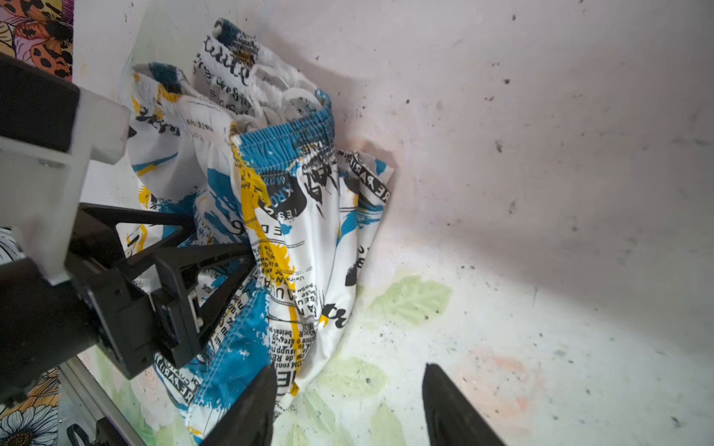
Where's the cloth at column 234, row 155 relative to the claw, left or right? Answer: Left.
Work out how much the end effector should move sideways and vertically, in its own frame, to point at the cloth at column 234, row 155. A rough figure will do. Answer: 0.07 m left; 0.06 m up.
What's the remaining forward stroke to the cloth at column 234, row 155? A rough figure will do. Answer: 0.09 m.
